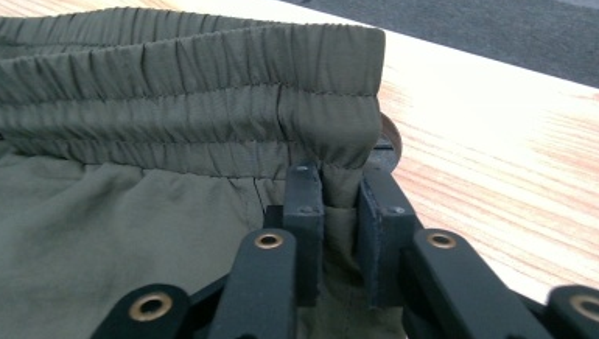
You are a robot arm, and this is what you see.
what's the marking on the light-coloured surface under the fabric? wood grain lines
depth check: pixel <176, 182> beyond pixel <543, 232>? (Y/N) Y
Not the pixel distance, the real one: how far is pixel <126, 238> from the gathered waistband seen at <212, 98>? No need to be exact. 8cm
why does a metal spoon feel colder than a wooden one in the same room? Metal conducts heat away from your hand faster than wood does.
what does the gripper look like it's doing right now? It seems to be gripping or about to grip the edge of a green garment, maybe to fold or move it.
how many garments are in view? just one
